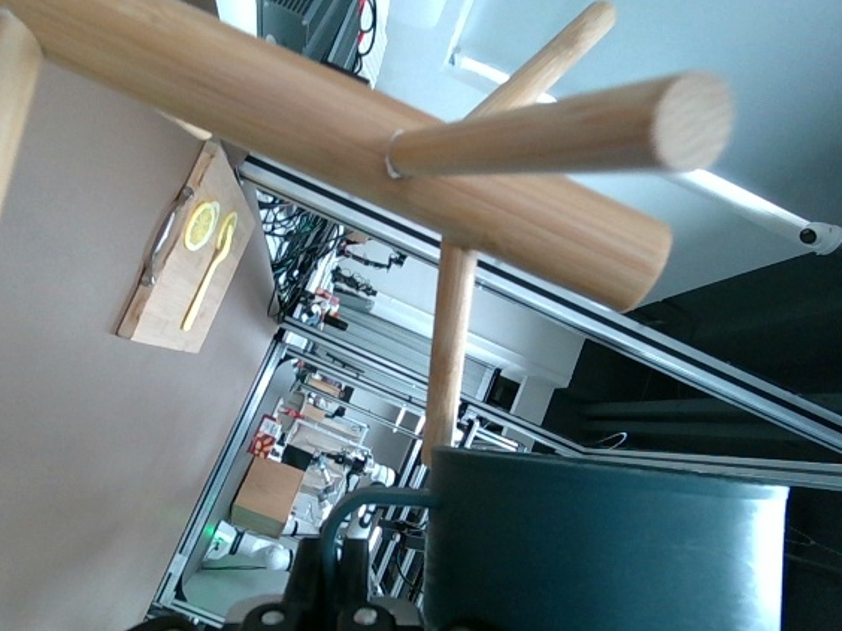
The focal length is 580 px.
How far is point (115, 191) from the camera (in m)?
0.492
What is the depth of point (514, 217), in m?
0.129
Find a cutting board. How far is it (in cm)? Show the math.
Pixel: (157, 306)
Edge pixels: (155, 345), (232, 170)
Apparent span = √((232 − 155)² + (345 − 170)²) = 191 px
Actual span ≈ 23.8 cm
Depth = focal length × actual span / apparent span = 580 × 23.8 / 191 = 72.3 cm
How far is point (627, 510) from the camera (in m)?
0.134
